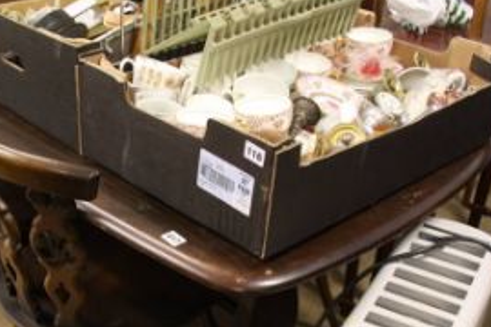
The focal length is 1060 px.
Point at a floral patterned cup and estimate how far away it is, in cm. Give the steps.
Position in the image: (368, 53)
Endpoints: (359, 80), (375, 28)
Span in pixels = √((375 − 359)² + (80 − 28)²) = 54 px
Physical span ≈ 8.9 cm
Depth = focal length × physical span ÷ span in pixels = 1060 × 8.9 ÷ 54 = 174.7 cm
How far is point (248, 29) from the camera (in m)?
1.644
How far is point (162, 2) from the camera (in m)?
1.680
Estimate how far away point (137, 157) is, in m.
1.536
